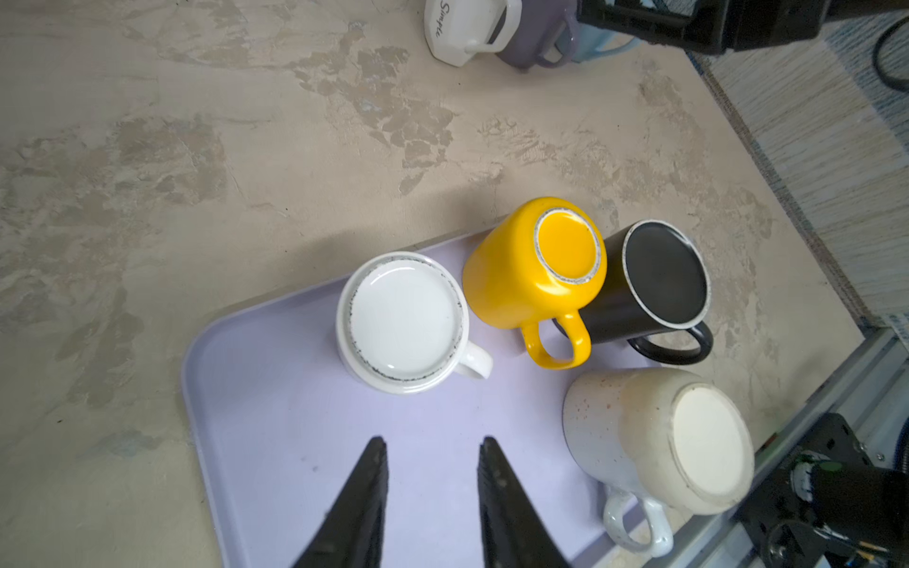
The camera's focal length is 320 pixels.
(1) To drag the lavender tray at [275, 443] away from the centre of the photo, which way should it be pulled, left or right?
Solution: left
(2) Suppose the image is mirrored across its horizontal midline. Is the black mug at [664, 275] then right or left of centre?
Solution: right
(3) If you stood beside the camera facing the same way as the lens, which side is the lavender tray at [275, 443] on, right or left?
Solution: left
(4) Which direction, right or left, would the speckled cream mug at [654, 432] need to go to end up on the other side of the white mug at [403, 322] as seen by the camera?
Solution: left
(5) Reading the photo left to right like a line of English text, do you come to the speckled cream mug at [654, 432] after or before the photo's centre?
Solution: after
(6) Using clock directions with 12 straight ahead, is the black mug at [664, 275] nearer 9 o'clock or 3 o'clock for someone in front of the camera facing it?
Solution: 9 o'clock
